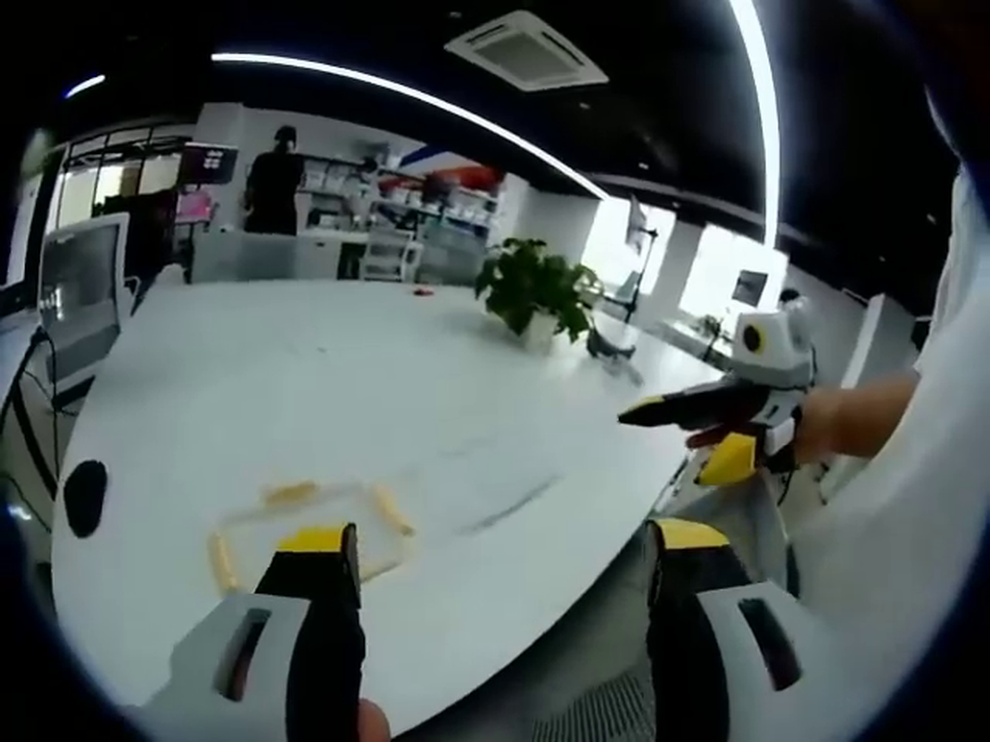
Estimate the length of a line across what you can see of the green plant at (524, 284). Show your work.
Real span ≈ 33.9 cm
Opposite edges: (485, 261), (590, 324)
Apparent span = √((590 - 485)² + (324 - 261)²) = 122 px
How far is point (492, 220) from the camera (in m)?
5.855
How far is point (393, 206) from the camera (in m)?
4.272
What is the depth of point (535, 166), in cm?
543.4
